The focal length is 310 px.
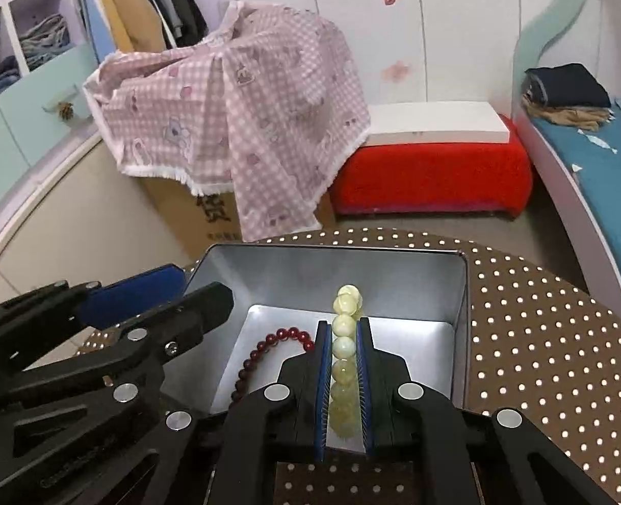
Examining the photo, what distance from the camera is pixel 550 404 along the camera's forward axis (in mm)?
124

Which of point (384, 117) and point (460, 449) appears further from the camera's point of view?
point (384, 117)

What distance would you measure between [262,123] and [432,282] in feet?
1.929

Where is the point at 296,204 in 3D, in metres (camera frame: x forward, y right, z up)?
(0.725, -0.032, 0.110)

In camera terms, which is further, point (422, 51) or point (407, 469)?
point (422, 51)

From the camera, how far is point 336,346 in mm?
117

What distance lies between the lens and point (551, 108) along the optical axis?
781 mm

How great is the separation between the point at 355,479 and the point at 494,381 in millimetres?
94

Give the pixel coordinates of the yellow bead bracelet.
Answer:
(344, 326)

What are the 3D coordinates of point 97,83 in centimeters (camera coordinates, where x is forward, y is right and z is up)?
(60.6, -57.8, 44.3)

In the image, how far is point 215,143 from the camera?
0.629 meters

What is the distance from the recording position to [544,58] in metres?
0.826

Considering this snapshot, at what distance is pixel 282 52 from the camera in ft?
2.286

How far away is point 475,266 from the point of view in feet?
0.663

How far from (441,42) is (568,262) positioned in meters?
0.988

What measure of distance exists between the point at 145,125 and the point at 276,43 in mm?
384

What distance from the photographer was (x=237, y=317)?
0.209 meters

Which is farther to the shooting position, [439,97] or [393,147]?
[439,97]

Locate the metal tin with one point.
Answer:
(457, 316)
